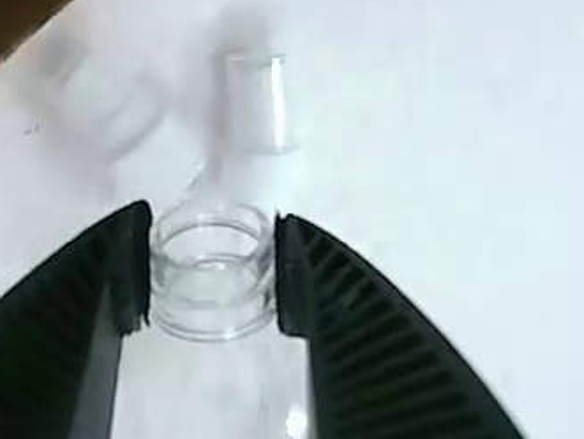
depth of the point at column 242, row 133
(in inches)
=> approx. 8.4 inches
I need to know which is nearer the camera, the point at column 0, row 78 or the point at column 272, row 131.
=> the point at column 0, row 78
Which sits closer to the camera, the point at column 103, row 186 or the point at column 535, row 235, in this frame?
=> the point at column 103, row 186
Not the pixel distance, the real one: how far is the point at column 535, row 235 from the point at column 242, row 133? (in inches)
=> approx. 4.5 inches
